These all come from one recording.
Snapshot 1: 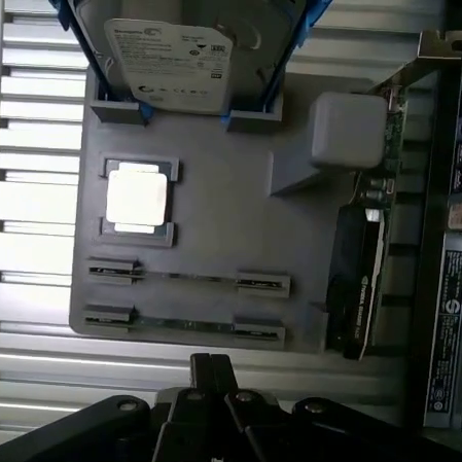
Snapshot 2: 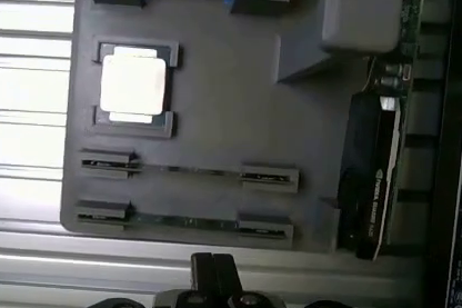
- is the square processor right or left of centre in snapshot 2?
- Left.
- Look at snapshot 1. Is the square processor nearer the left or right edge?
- Left.
